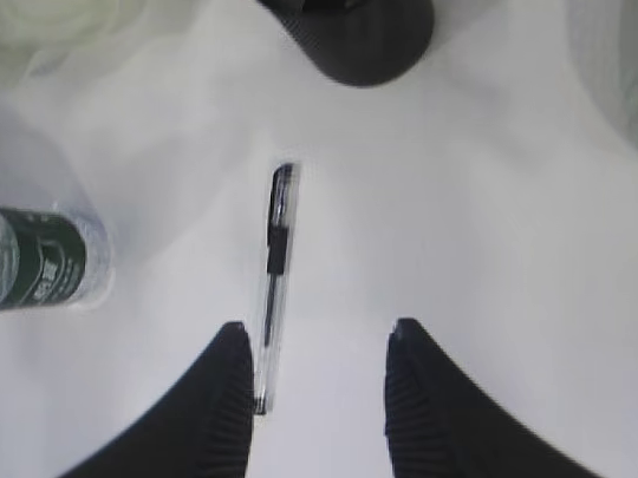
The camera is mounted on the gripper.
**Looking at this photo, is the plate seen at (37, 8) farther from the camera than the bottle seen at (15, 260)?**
yes

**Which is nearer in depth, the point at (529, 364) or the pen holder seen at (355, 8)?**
the pen holder seen at (355, 8)

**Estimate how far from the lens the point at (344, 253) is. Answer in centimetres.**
about 33.9 cm

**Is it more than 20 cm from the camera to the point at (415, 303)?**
yes

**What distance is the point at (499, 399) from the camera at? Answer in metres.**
about 0.312 m

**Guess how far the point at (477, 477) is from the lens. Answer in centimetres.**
about 6.8 cm

